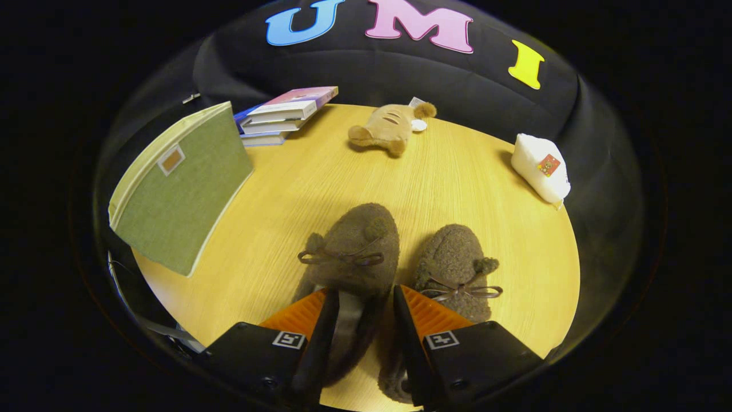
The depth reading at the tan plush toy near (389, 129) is 32.3 cm.
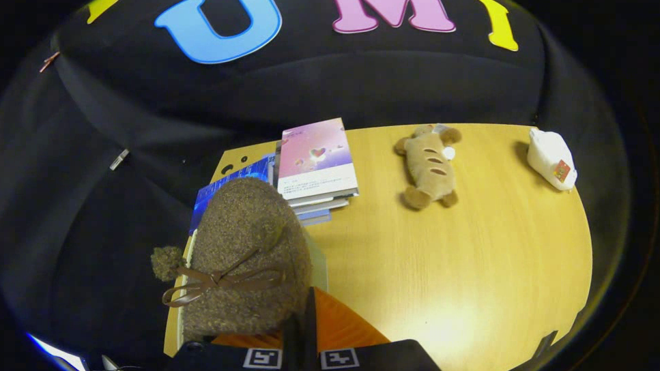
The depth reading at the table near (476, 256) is 34.9 cm.
